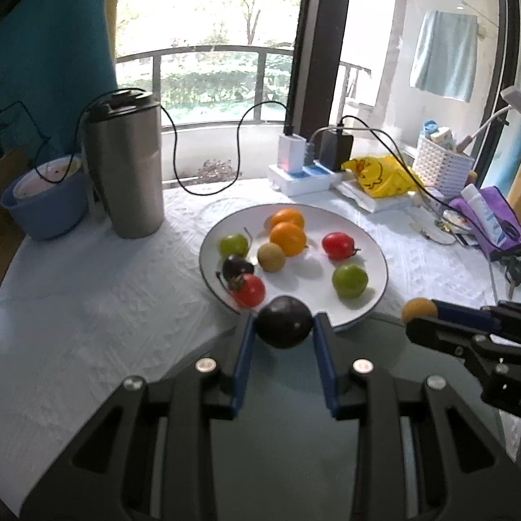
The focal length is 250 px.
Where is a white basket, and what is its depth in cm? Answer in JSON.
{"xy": [443, 164], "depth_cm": 35.8}
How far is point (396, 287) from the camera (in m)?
0.246
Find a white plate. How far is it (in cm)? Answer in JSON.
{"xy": [375, 257], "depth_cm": 23.6}
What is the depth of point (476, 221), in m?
0.318
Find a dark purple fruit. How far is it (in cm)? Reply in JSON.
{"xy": [283, 327], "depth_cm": 11.2}
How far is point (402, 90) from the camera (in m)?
1.486
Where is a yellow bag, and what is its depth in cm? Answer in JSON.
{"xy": [379, 176], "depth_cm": 33.8}
